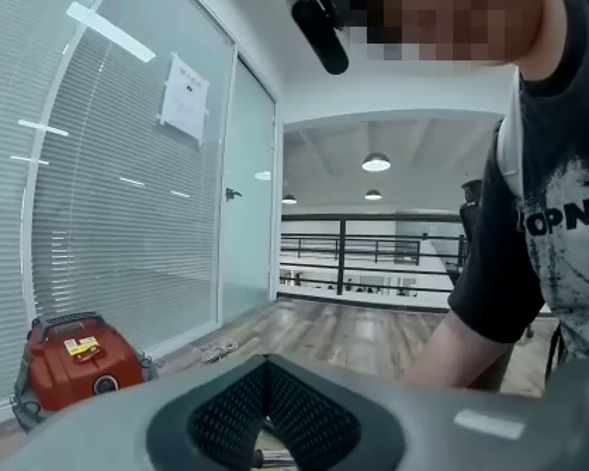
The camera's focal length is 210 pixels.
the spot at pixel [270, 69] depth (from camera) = 212.8 cm
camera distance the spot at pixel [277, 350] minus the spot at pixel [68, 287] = 60.8 cm
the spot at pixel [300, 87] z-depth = 253.0 cm
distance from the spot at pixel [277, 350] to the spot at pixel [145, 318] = 75.2 cm
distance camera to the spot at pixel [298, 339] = 129.6 cm
